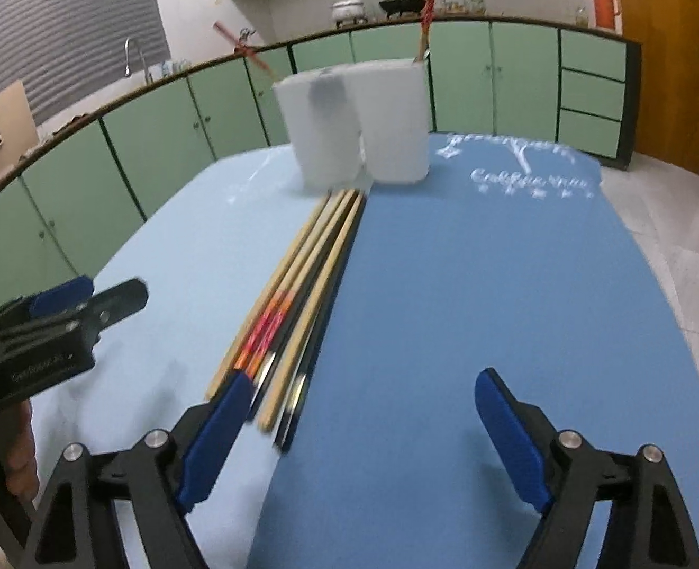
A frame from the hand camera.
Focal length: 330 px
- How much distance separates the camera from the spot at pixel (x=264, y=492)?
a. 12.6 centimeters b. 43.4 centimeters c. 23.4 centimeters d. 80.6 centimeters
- a
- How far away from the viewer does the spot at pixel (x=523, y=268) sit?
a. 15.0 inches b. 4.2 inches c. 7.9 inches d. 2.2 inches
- c
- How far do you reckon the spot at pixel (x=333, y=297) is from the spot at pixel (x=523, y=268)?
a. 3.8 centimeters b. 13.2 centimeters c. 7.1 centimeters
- b
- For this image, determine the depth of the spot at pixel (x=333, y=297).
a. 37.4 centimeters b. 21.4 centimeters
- b
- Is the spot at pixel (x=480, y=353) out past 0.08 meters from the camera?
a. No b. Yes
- b
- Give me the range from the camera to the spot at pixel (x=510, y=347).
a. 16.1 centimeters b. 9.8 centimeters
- a
